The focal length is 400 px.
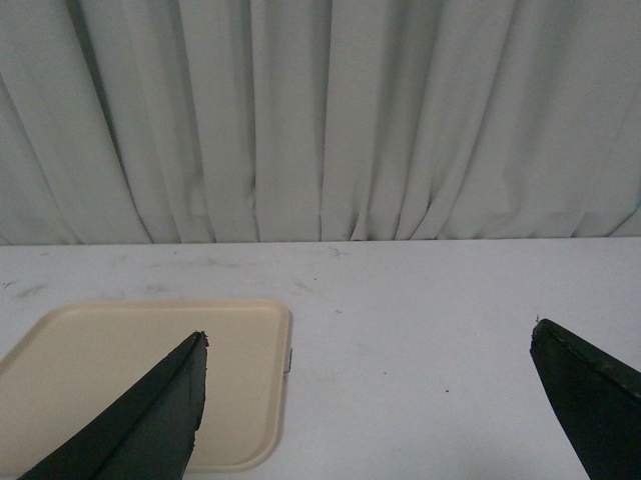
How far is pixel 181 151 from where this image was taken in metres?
0.538

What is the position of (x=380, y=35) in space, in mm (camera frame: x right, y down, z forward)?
(68, -241, 455)

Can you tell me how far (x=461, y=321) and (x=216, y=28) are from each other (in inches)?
17.71

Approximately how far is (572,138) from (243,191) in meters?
0.460

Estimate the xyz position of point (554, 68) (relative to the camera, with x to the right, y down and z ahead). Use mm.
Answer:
(290, -220, 491)

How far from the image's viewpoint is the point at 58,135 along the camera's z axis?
52.5 centimetres

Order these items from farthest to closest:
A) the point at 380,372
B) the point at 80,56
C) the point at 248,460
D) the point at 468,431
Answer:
the point at 80,56
the point at 380,372
the point at 468,431
the point at 248,460

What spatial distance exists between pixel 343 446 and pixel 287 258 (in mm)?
311

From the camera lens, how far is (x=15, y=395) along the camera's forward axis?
0.398 metres

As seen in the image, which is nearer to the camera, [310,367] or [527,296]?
[310,367]

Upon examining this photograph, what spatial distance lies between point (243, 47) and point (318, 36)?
90 millimetres

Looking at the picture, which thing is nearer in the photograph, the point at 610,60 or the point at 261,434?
the point at 261,434

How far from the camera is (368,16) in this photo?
17.53 inches

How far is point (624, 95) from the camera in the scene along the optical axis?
50.2cm

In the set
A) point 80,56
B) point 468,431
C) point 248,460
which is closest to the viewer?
point 248,460

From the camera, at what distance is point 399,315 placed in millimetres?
497

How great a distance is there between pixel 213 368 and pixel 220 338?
4.5 centimetres

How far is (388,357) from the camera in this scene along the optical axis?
1.443ft

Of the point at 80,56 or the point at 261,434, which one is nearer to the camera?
the point at 261,434

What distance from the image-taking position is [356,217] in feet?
1.997

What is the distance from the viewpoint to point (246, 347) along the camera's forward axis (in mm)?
450

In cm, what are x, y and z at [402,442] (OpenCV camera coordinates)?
(7.2, 17.7, 35.4)

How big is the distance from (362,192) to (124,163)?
33.9 centimetres
